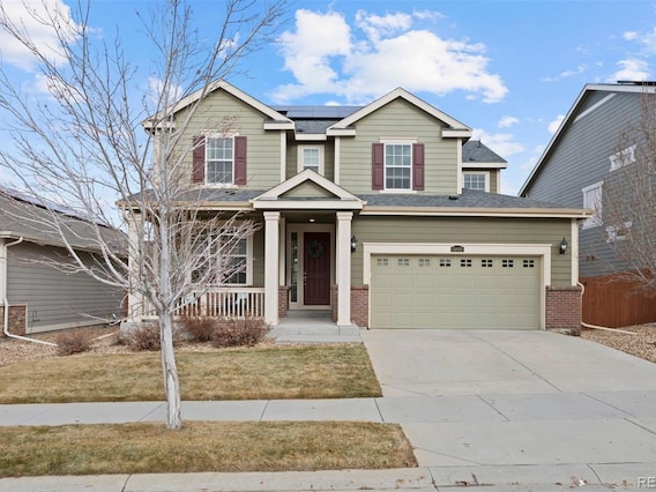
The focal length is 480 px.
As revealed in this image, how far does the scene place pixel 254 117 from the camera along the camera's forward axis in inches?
573

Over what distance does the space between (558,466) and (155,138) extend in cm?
566

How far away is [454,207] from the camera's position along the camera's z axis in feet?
42.6

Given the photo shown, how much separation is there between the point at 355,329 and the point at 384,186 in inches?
190

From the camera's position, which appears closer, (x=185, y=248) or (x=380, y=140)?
(x=185, y=248)

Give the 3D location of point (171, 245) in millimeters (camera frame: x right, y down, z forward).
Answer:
(-1791, -7, 5529)

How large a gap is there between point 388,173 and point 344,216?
301cm

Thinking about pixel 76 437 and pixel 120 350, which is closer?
pixel 76 437

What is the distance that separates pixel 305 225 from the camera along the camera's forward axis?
48.7 feet

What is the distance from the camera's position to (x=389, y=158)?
48.0ft

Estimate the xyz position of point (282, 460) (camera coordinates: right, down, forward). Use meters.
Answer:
(-0.44, 2.09, 4.68)

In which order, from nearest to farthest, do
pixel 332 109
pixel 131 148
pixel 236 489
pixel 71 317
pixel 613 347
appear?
1. pixel 236 489
2. pixel 131 148
3. pixel 613 347
4. pixel 71 317
5. pixel 332 109

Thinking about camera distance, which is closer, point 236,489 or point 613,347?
point 236,489

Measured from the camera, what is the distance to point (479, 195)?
14.6 metres

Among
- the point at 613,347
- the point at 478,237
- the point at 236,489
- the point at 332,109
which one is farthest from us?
the point at 332,109

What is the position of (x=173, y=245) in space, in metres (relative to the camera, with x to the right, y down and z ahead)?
(-1.75, -0.01, 5.47)

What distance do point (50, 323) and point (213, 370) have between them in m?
9.49

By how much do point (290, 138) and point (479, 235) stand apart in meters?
6.57

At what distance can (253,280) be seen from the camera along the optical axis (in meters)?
13.9

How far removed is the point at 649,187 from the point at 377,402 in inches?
324

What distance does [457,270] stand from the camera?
518 inches

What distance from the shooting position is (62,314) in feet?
52.1

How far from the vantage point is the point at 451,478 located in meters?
4.37
